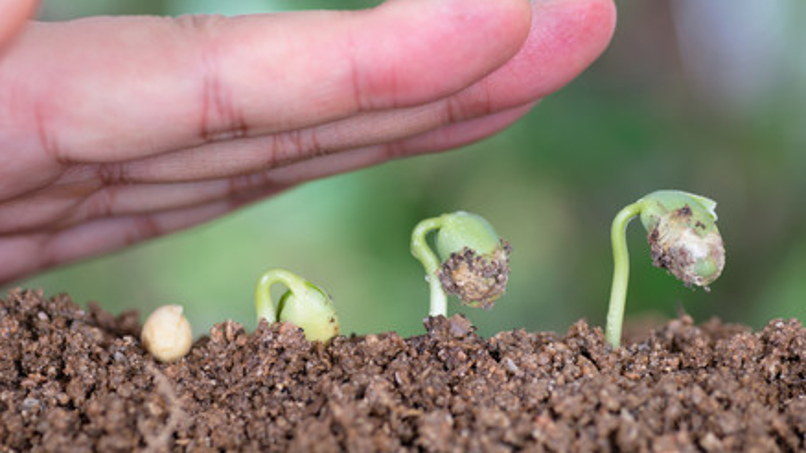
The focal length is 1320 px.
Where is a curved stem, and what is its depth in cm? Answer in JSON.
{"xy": [619, 271], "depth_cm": 20.0}
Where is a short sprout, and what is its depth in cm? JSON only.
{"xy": [668, 245], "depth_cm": 19.1}
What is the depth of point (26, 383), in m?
0.182
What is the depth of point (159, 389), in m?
0.183
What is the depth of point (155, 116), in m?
0.189
